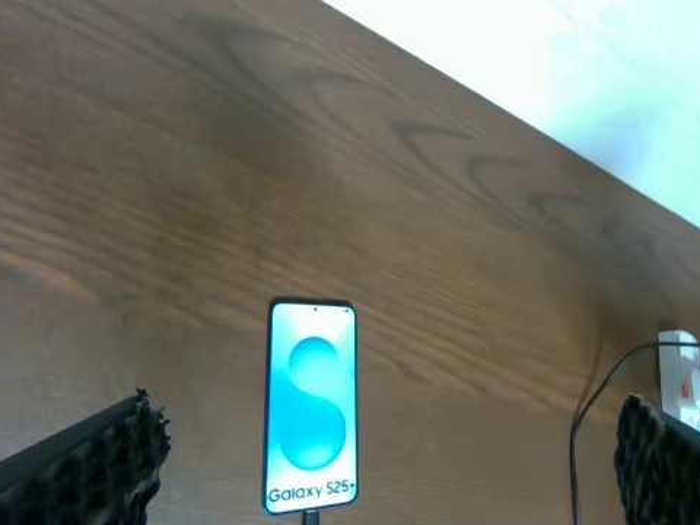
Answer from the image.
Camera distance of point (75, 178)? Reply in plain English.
In this image, the depth of point (75, 178) is roughly 35.3 centimetres.
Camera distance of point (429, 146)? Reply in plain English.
In this image, the depth of point (429, 146) is roughly 50.8 centimetres.
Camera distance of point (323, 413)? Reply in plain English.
In this image, the depth of point (323, 413) is roughly 38.0 centimetres.
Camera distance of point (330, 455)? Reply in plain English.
In this image, the depth of point (330, 455) is roughly 37.5 centimetres.
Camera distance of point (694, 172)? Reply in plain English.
In this image, the depth of point (694, 172) is roughly 61.3 centimetres.
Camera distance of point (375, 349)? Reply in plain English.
In this image, the depth of point (375, 349) is roughly 42.2 centimetres.
